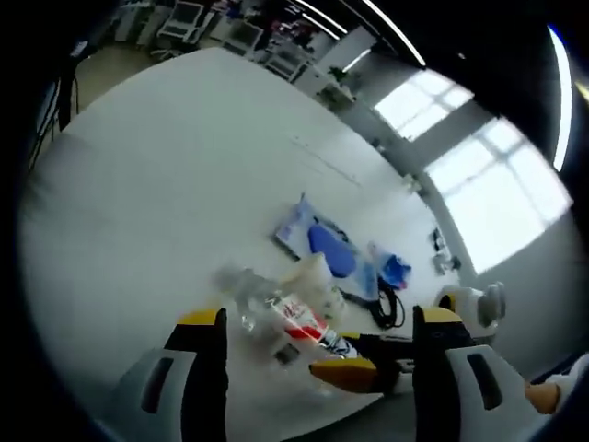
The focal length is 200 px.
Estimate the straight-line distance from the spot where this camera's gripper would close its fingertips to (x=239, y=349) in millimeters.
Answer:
110

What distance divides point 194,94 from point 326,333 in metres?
0.490

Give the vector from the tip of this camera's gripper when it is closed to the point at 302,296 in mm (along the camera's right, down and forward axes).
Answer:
(-9, 18, 61)

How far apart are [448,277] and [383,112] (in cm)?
372.3

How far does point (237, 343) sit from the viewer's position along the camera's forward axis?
0.537 feet

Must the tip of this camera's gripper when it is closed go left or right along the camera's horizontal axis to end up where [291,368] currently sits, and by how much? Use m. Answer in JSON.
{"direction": "left", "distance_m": 0.024}

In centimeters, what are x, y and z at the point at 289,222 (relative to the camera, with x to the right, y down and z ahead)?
(-3.5, -0.7, 28.0)

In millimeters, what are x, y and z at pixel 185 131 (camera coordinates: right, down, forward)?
(-210, -157, 240)

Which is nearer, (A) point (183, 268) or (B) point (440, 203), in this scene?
(A) point (183, 268)

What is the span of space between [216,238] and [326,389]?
9.44 inches

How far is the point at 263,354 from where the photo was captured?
174 mm

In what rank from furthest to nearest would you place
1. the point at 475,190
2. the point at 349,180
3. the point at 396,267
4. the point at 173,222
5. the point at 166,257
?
the point at 475,190
the point at 349,180
the point at 396,267
the point at 173,222
the point at 166,257

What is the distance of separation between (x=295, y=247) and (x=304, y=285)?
0.089 metres

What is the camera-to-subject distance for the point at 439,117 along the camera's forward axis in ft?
8.023

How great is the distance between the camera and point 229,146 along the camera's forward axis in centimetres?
29.5

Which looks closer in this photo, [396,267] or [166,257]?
[166,257]

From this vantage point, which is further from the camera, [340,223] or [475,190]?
[475,190]

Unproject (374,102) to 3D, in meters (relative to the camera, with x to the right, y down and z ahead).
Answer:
(1.386, -2.863, 3.691)

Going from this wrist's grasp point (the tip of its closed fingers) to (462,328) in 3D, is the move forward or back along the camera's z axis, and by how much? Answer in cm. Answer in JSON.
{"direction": "back", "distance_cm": 5.9}

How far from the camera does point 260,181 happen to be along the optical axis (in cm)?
30.6

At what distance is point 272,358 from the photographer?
7.00 inches

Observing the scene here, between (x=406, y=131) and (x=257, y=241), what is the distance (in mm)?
3665

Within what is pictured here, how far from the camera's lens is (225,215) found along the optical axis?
23.2cm

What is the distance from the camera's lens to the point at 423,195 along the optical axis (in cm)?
247.9

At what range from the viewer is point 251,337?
176 millimetres

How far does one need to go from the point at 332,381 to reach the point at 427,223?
1.361m

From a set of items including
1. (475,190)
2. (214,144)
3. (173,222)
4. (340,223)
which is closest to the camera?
(173,222)
